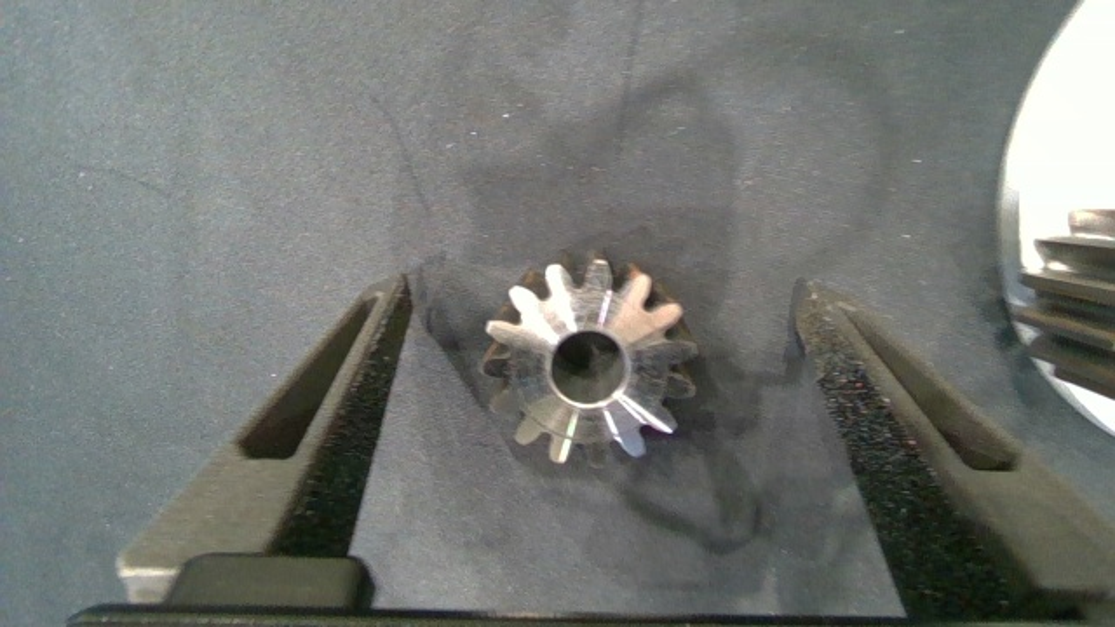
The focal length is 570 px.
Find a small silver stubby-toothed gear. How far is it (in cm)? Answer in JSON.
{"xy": [594, 357], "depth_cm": 11.9}
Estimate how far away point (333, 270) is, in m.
0.134
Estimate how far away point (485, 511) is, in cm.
14.7
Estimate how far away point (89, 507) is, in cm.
15.0
